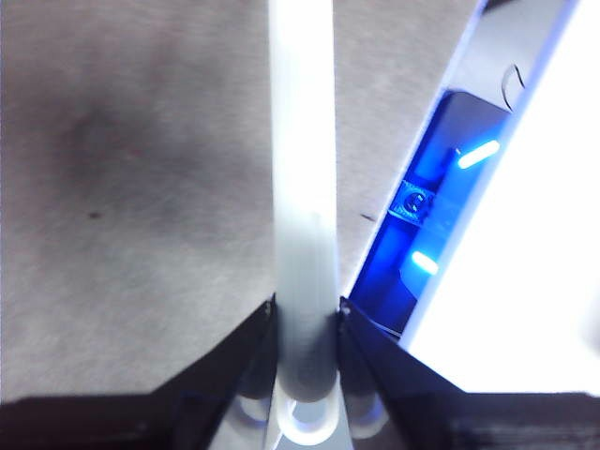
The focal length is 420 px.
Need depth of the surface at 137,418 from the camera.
About 54 millimetres
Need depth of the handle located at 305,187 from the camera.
About 110 millimetres
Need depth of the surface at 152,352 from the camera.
About 250 millimetres
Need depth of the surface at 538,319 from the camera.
About 253 millimetres
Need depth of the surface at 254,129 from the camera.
About 247 millimetres
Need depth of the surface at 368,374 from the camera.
About 90 millimetres
